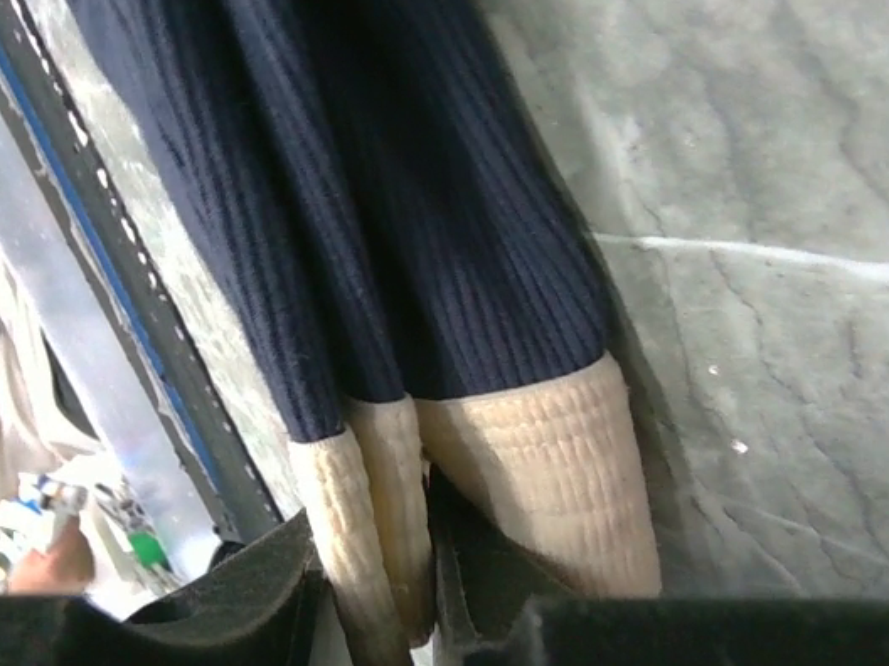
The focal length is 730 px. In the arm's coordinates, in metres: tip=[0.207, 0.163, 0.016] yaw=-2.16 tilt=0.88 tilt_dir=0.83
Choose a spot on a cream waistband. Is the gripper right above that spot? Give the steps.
Cream waistband: at (492, 470)
Spot straight below the gripper: (440, 455)
Error right in the picture ≈ 0.031 m
Error up in the picture ≈ 0.038 m, after correcting for the viewing angle (in raw pixels, the point is below the landing spot)
Picture right, in the arm's axes = (cos(yaw), sin(yaw)) = (cos(-2.16), sin(-2.16)) = (-0.556, -0.831)
Picture up, in the arm's axes = (-sin(yaw), cos(yaw)) = (0.831, -0.556)
Move = error right * picture right + error up * picture up = 0.031 * (-0.556, -0.831) + 0.038 * (0.831, -0.556) = (0.014, -0.047) m
Target = tip + move = (0.207, 0.163) + (0.014, -0.047) = (0.221, 0.116) m
Length of the move = sqrt(0.014^2 + (-0.047)^2) = 0.049 m
Lined up (within 0.02 m)? 0.049 >= 0.02, so no
